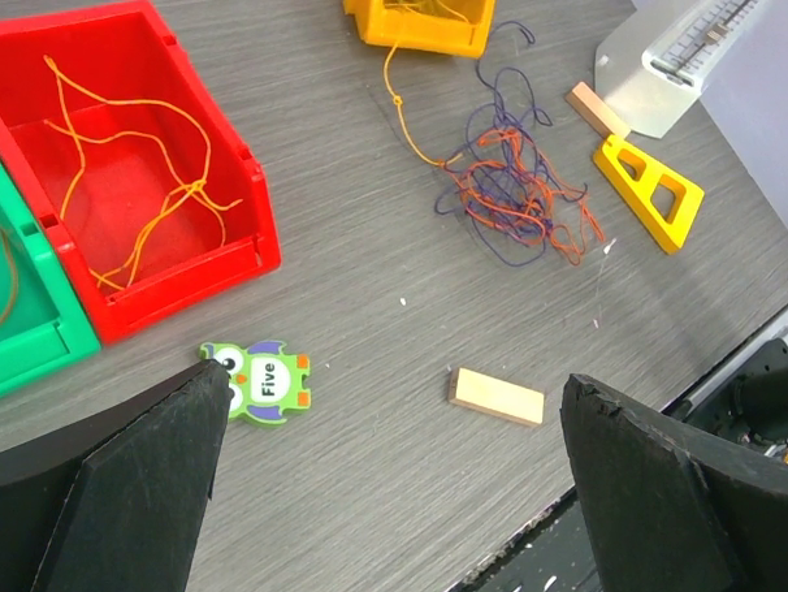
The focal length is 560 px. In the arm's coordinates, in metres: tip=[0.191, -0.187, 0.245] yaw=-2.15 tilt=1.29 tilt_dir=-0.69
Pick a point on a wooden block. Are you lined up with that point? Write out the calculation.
Wooden block: pixel (510, 402)
Spot straight below the gripper: (260, 477)
Gap right in the image ≈ 0.178 m
Gap up in the image ≈ 0.062 m
Image right, in the arm's axes = (cos(yaw), sin(yaw)) = (cos(-2.15), sin(-2.15)) = (-0.547, -0.837)
Image up, in the arm's axes = (-sin(yaw), cos(yaw)) = (0.837, -0.547)
Move = gap right * image right + gap up * image up = 0.178 * (-0.547, -0.837) + 0.062 * (0.837, -0.547) = (-0.045, -0.183) m
Goal = tip + move = (0.191, -0.187) + (-0.045, -0.183) = (0.146, -0.370) m
Length of the move = sqrt((-0.045)^2 + (-0.183)^2) = 0.188 m
Lined up (within 0.02 m)? 0.188 >= 0.02, so no
